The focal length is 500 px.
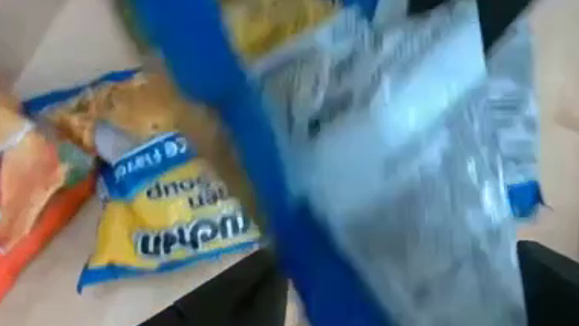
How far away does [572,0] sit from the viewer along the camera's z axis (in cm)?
36.1

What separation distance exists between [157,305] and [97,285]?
0.027 metres

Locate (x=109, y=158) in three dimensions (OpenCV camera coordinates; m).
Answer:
(-0.077, -0.002, 0.234)

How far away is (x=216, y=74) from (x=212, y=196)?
16.1cm

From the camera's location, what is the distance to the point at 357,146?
0.065 metres

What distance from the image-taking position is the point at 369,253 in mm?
67

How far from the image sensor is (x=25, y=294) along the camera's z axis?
234 millimetres

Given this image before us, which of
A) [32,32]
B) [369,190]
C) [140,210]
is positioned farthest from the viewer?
[32,32]

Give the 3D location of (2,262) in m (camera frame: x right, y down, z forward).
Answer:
(-0.118, 0.042, 0.228)

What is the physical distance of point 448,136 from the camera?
68 millimetres

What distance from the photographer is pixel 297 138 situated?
67 mm

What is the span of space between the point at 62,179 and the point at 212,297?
17.1cm

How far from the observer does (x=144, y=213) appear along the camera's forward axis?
225 millimetres

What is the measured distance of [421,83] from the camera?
0.068m

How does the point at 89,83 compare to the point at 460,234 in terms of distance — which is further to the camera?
the point at 89,83

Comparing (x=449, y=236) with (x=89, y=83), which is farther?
(x=89, y=83)

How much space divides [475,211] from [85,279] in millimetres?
207

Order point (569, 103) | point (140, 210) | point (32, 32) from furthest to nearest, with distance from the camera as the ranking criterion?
point (569, 103) > point (32, 32) > point (140, 210)

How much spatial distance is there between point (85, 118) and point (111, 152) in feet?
0.075

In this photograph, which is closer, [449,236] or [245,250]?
[449,236]

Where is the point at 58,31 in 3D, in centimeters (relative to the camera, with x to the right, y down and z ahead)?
(-11.6, -6.7, 28.0)

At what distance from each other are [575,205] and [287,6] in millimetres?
293

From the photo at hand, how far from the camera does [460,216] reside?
67 mm
